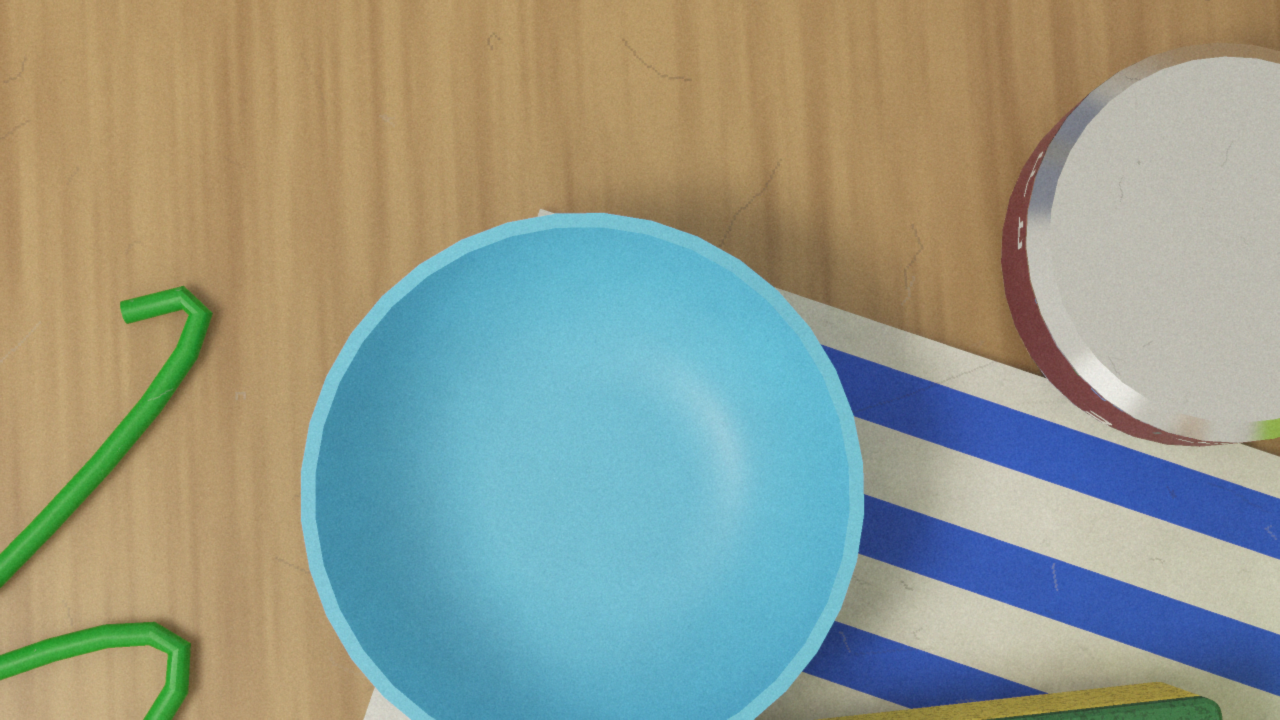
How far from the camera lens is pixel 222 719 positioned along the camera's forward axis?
403 millimetres

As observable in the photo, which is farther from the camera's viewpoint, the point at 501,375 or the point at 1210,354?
the point at 501,375

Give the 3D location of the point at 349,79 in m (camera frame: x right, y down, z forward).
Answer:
(-0.067, -0.065, 0.415)

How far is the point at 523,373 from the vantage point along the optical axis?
0.40 meters

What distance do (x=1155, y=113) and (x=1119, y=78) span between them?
1.1 cm

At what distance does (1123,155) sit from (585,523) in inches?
5.53

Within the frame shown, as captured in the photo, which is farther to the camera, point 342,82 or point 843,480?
point 342,82

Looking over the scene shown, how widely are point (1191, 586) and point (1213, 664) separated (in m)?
0.02

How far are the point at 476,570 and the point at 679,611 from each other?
0.05 meters

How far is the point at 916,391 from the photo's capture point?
0.41m

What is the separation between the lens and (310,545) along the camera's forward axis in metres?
0.37

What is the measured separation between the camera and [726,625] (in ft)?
1.28

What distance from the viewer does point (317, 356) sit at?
41.0 cm

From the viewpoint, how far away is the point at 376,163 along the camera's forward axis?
16.27 inches

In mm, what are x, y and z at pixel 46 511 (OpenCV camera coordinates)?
(-133, 34, 402)

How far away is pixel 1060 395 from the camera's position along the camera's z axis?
16.01 inches

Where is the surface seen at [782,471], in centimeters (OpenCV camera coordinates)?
(3.1, 2.4, 39.3)

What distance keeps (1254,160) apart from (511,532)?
0.585 feet

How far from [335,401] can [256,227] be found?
0.06 metres

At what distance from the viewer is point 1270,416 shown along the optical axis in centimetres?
37.1
